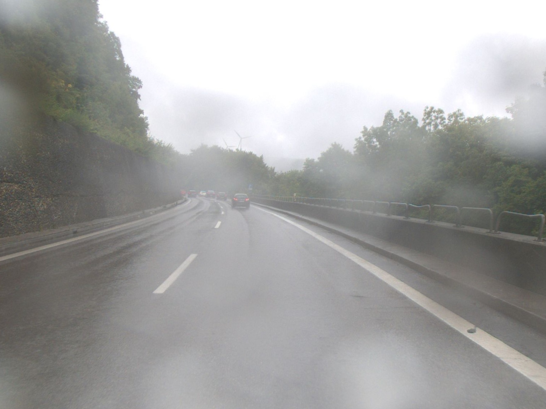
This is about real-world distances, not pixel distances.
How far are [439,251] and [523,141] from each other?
23.4m

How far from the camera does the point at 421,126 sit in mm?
58611

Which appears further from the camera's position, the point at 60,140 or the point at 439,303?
the point at 60,140

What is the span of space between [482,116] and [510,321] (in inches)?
1750

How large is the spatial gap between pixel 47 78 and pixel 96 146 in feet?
51.3

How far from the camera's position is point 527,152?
34.0 meters

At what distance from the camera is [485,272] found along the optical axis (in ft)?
35.9

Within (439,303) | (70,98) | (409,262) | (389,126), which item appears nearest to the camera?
(439,303)

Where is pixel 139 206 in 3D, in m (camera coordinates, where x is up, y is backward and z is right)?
(-0.13, -41.28, -8.81)

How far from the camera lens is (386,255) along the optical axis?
15287 mm

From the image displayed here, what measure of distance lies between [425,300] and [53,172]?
17.5 m

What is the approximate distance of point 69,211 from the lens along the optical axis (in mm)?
24169

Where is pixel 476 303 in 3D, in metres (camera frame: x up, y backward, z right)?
(-1.36, -8.85, 2.92)

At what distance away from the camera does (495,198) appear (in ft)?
116

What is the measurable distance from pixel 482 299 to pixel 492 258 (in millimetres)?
1934

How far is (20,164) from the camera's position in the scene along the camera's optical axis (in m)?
20.4

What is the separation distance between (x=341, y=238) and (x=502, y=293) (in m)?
13.7

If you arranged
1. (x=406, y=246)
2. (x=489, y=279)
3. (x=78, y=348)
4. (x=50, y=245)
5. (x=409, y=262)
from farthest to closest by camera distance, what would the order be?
(x=50, y=245) > (x=406, y=246) > (x=409, y=262) > (x=489, y=279) > (x=78, y=348)

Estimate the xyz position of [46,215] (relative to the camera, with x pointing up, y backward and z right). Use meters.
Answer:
(-0.37, -21.57, -7.79)

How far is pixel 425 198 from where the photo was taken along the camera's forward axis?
4454cm

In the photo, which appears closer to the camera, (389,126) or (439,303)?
(439,303)

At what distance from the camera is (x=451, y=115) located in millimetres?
56816
